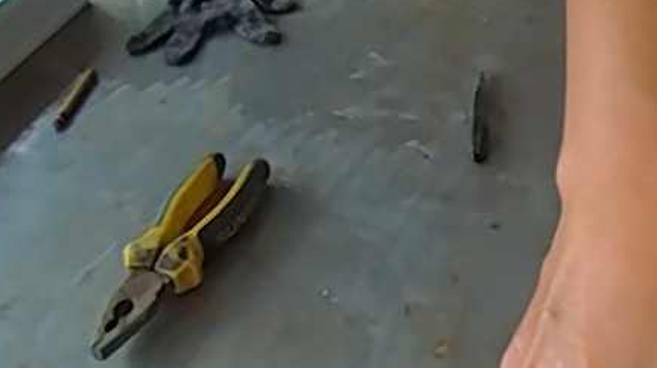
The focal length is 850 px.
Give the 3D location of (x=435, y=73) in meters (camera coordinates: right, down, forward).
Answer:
(0.093, -0.096, 0.735)

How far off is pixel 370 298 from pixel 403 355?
5.0 cm

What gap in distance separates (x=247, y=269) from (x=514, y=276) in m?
0.173

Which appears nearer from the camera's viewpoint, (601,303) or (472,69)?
(601,303)

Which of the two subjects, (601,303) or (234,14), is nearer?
(601,303)

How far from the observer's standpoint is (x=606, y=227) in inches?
12.56

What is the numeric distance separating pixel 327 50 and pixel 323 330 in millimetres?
343

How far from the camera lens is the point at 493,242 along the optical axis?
55.3 centimetres

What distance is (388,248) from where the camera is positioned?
56.0 cm

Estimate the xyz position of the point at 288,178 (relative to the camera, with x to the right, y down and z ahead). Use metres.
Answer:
(-0.030, -0.004, 0.633)

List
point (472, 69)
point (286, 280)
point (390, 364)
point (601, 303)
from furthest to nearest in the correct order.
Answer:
1. point (472, 69)
2. point (286, 280)
3. point (390, 364)
4. point (601, 303)

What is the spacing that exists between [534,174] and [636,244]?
294 mm

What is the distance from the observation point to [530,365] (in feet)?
1.059

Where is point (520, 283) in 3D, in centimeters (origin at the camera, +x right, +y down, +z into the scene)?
(11.8, 6.1, 51.7)

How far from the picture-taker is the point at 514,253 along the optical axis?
0.539m

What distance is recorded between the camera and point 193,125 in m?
0.703

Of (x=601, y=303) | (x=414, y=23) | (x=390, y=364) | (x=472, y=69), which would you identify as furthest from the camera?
(x=414, y=23)

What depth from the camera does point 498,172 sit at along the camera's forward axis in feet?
2.010

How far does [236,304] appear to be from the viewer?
533 millimetres

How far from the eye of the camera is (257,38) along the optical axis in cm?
80.9

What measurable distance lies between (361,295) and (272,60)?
12.36 inches

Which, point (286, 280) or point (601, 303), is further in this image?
point (286, 280)
